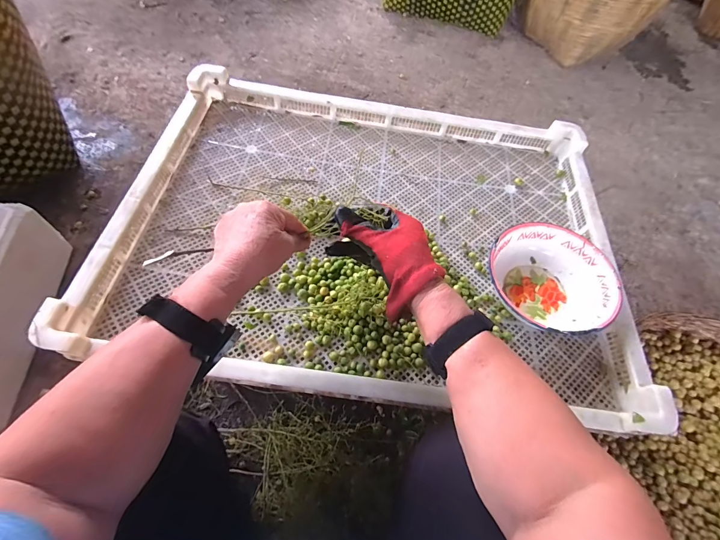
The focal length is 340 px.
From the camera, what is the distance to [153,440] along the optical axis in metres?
0.27

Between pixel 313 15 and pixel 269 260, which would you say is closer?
pixel 269 260

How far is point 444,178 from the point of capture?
68.6 centimetres

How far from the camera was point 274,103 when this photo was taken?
0.73 meters

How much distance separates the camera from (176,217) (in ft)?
1.88

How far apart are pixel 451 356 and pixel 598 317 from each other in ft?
1.11

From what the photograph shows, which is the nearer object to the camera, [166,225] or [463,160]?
[166,225]

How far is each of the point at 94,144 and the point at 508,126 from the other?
1.24m

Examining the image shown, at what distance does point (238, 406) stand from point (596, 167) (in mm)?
1468

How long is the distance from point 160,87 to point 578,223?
141.9 centimetres

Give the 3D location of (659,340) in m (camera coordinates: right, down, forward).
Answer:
(0.621, 0.146, 0.707)

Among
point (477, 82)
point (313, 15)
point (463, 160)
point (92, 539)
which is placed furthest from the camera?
point (313, 15)

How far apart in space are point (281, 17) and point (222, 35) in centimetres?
34.2

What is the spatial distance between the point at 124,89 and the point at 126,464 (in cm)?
144.4

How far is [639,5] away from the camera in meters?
1.26

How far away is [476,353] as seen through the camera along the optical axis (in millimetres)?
307

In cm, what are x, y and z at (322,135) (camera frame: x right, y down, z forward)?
(-7.9, -27.7, 70.6)

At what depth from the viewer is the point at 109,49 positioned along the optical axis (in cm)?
136.8

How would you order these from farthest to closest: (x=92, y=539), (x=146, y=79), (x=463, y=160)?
(x=146, y=79) > (x=463, y=160) > (x=92, y=539)

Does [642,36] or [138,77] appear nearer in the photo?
[138,77]

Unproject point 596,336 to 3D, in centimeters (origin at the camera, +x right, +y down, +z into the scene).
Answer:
(36.6, 10.3, 52.9)

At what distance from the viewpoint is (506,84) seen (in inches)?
57.12

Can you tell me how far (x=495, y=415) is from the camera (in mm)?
276
